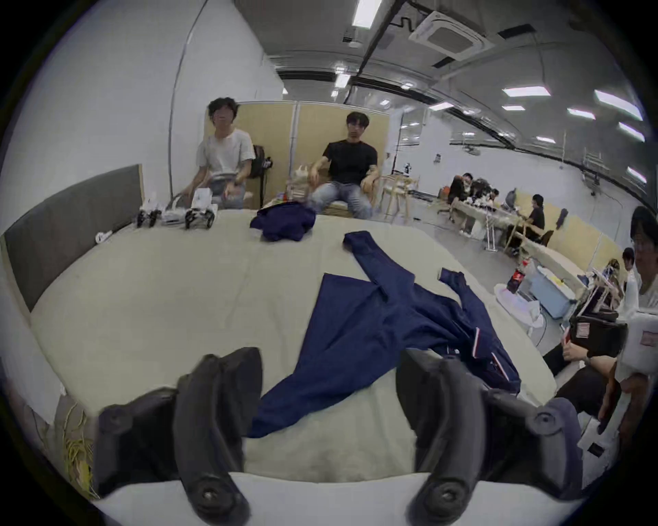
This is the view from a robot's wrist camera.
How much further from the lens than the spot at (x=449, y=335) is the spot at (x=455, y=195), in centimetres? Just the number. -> 347.2
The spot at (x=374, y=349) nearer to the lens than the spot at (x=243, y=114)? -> Yes
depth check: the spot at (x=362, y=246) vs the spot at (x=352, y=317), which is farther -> spot at (x=362, y=246)
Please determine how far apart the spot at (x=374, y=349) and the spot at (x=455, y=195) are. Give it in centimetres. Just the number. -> 490.7
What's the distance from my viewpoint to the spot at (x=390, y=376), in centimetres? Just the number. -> 31.1
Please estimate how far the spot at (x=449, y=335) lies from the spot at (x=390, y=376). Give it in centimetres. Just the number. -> 17.6
